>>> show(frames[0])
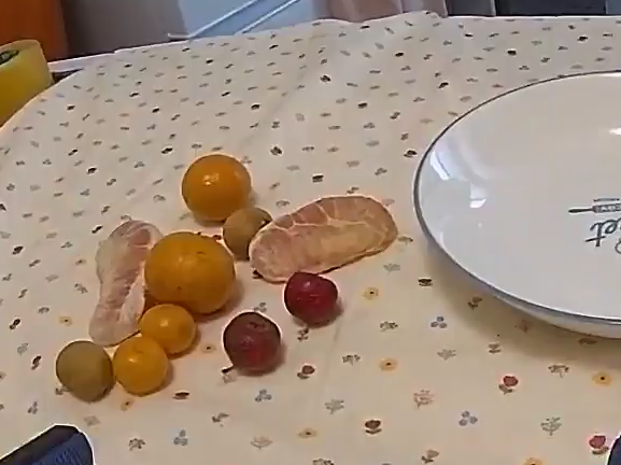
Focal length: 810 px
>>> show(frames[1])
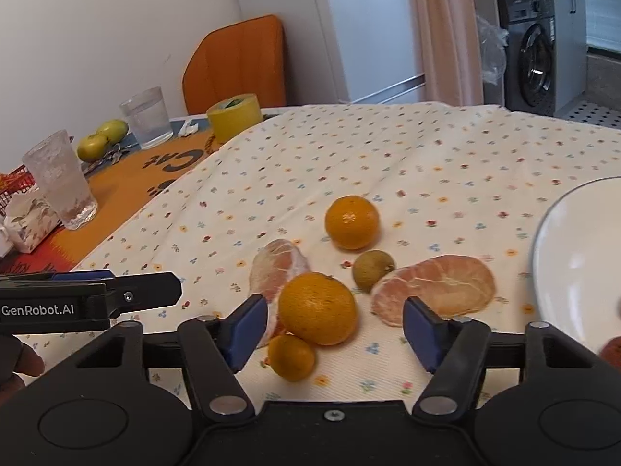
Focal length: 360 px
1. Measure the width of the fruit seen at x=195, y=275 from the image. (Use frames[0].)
1.8 inches
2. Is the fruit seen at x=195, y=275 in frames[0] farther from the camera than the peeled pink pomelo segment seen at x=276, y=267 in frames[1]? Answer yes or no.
yes
